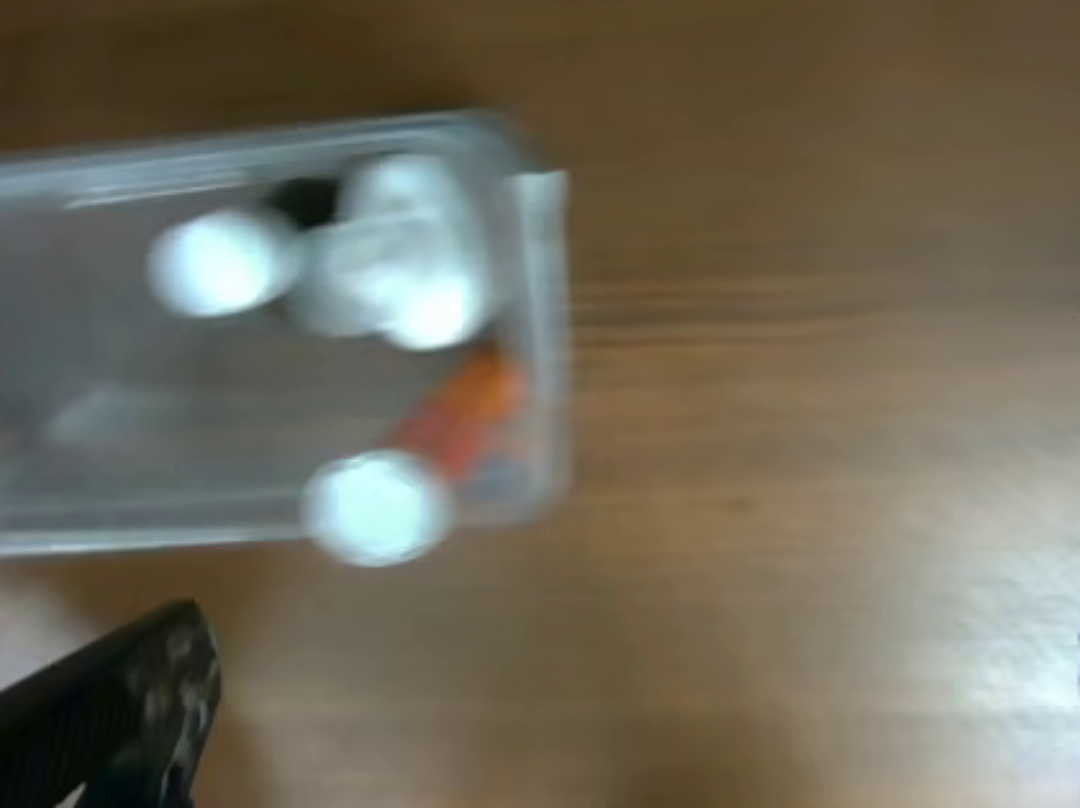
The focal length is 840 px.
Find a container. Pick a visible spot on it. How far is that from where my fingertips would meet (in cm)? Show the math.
Where the fingertips would meet: pixel (616, 649), depth: about 9.5 cm
Container: pixel (47, 419), depth: about 39.9 cm
Forward = object depth - fingertip depth = 39.9 - 9.5 = 30.4 cm
Right of the fingertips: about -27.6 cm
Down from the fingertips: about 0.2 cm
Straight-line distance = sqrt(forward^2 + right^2 + down^2) = sqrt(30.4^2 + (-27.6)^2 + 0.2^2) = 41.1 cm
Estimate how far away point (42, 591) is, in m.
0.421
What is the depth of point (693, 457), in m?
0.373
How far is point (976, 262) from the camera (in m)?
0.343
